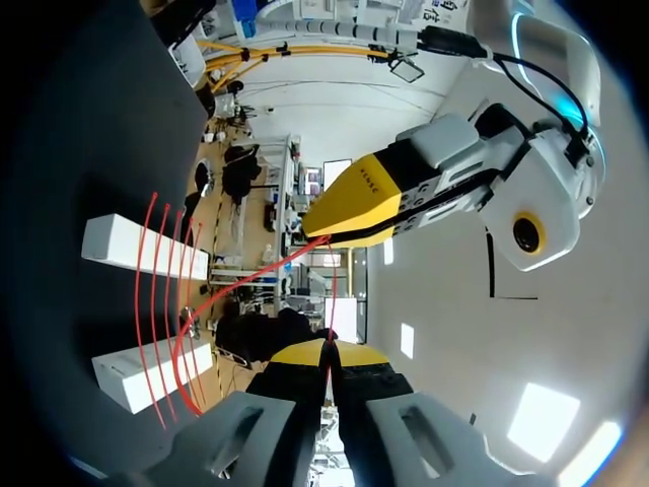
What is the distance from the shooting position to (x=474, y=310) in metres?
1.759

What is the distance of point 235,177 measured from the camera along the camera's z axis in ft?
5.295

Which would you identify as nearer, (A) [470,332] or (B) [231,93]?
(B) [231,93]

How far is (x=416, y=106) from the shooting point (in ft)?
7.202

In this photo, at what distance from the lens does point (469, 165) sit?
82 mm

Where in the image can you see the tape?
(220,294)

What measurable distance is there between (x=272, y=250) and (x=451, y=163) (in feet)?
14.148

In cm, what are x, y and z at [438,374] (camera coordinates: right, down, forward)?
(146.2, 170.0, 223.6)

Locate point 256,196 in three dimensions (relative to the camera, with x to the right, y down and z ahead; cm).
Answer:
(-122.6, -86.6, 333.6)

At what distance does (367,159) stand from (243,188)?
6.277 ft

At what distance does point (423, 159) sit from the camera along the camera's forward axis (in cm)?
8.5

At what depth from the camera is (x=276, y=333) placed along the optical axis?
148.4cm

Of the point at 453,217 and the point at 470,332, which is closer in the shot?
the point at 470,332

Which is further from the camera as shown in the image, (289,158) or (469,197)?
(289,158)

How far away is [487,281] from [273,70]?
3.046 m

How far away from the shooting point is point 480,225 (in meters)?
1.717

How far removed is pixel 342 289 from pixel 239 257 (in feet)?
14.866

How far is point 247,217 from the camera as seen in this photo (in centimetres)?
303.0
